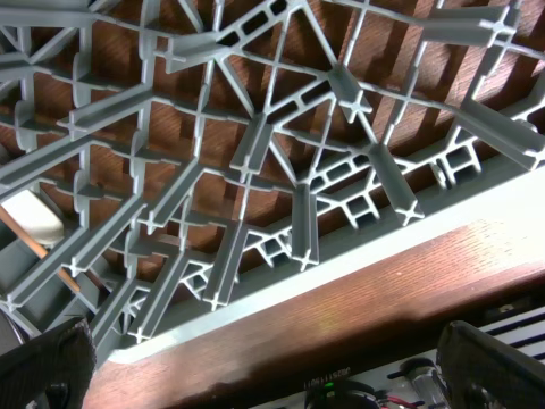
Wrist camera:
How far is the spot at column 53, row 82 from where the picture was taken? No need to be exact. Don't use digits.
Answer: two hundred thirty-seven millimetres
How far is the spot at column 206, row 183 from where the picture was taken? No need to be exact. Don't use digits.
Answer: two hundred sixty-three millimetres
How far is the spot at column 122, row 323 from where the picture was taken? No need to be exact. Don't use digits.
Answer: three hundred twelve millimetres
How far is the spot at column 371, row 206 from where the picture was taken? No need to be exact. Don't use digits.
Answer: two hundred forty-one millimetres
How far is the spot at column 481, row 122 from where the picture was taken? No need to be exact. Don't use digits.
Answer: one hundred eighty-three millimetres
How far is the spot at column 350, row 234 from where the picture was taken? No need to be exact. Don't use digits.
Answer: two hundred fifty-three millimetres
